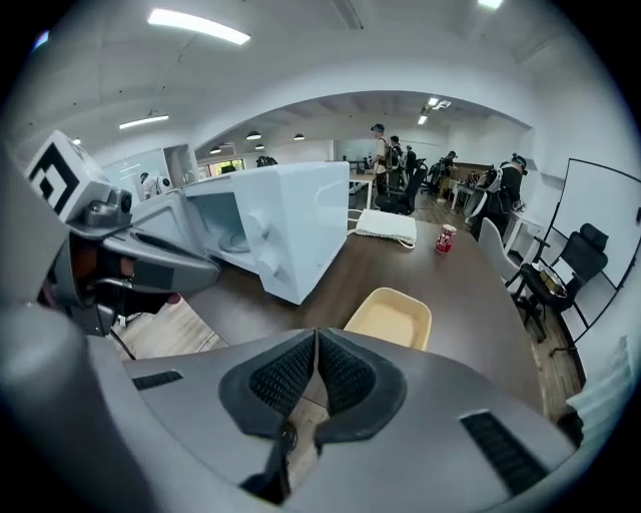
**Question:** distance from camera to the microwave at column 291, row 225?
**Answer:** 20.2 centimetres, roughly.

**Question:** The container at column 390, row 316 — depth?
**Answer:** 26.6 centimetres or so.

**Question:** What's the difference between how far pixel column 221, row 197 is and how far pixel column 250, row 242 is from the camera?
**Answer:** 24.4 centimetres behind.

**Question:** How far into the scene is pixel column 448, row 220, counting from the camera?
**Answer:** It's about 266.2 centimetres away.

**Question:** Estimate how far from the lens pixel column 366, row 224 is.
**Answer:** Its depth is about 58.2 centimetres.

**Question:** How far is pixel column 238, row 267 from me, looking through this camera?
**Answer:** About 42.5 centimetres.

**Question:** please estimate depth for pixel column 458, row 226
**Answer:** 241.4 centimetres from the camera.

